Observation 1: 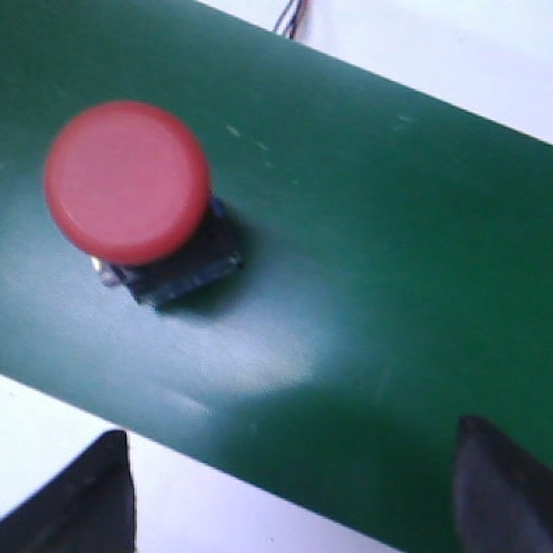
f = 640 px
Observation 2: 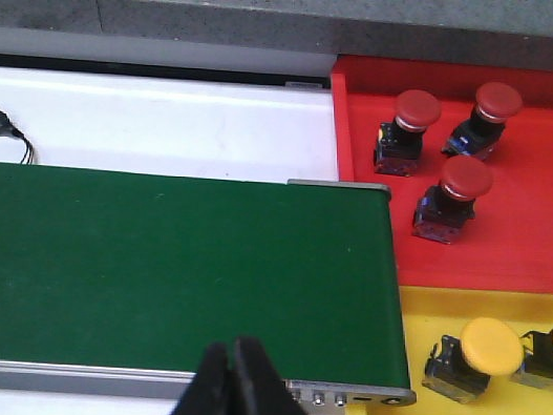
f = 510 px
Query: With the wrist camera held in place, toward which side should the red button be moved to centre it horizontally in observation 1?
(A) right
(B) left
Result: (A) right
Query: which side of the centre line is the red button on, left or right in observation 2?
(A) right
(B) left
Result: (A) right
